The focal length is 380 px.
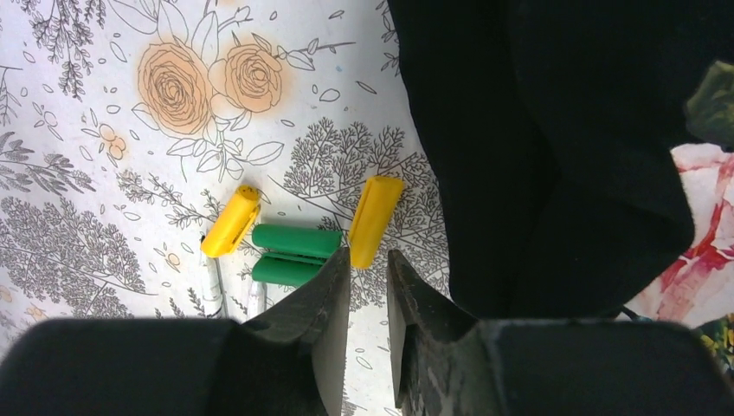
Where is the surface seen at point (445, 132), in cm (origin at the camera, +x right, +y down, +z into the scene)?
(2.4, -2.5, 11.8)

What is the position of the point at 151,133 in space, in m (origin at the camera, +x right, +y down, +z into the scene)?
(-0.104, -0.037, 0.177)

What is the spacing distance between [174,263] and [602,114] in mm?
209

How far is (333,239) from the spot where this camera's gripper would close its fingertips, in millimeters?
19

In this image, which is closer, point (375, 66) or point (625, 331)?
point (625, 331)

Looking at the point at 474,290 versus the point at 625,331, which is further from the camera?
the point at 474,290

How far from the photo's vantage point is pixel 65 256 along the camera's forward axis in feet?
0.775

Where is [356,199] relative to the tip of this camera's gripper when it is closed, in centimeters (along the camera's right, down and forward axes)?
(-0.5, -2.3, 0.8)

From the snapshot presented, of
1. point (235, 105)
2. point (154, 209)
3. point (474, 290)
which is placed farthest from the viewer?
point (154, 209)

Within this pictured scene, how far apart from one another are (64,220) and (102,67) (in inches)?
4.19

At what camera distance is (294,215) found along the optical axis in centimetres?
17.0

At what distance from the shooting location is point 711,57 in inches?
2.89

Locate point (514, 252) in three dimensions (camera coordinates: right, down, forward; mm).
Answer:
(45, 12, 117)

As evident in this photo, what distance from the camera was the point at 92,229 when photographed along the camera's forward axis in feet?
0.713

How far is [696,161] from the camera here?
0.096 m

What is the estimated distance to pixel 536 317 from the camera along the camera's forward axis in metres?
0.107

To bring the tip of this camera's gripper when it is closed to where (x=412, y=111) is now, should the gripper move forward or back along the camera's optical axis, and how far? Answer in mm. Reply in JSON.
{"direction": "back", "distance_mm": 23}

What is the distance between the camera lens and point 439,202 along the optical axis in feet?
0.484

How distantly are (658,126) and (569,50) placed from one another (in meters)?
0.030

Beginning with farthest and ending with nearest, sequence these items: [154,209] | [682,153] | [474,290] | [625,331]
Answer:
[154,209]
[474,290]
[682,153]
[625,331]

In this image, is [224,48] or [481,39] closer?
[481,39]

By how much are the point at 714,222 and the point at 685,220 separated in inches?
1.38

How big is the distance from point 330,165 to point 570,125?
0.097 meters

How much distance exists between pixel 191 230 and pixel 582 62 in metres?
0.184

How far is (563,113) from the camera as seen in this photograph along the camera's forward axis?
0.077 meters

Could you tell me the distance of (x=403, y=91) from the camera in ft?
0.443

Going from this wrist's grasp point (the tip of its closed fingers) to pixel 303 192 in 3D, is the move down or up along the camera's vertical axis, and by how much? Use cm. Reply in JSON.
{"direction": "up", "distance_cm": 2.6}
